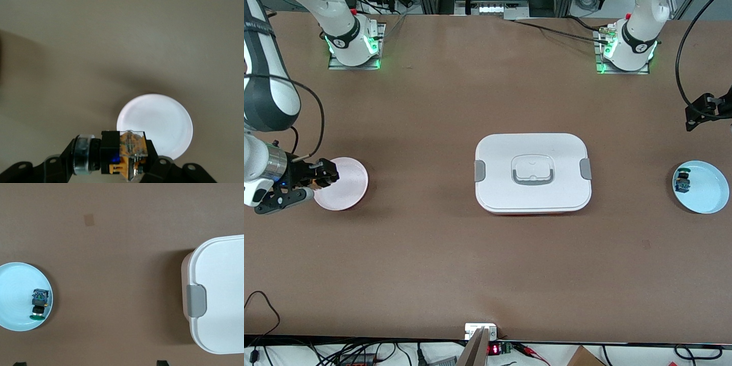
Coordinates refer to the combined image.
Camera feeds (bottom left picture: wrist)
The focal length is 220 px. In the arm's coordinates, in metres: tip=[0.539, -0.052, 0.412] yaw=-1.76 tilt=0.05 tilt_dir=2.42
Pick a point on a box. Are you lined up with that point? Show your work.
Box: pixel (241, 297)
Going straight down, the gripper lands at: (107, 285)
Offset right in the picture ≈ 0.266 m
Offset up in the picture ≈ -0.006 m
Picture right, in the arm's axes = (cos(yaw), sin(yaw)) = (cos(-1.76), sin(-1.76)) = (-0.188, -0.982)
Picture up, in the arm's axes = (-sin(yaw), cos(yaw)) = (0.982, -0.188)
Move = offset right * picture right + offset up * picture up = 0.266 * (-0.188, -0.982) + (-0.006) * (0.982, -0.188) = (-0.056, -0.260) m
New position = tip + move = (0.539, -0.052) + (-0.056, -0.260) = (0.483, -0.312) m
Distance to move = sqrt((-0.056)^2 + (-0.260)^2) = 0.266 m
Lined up (within 0.02 m)? 0.266 >= 0.02, so no
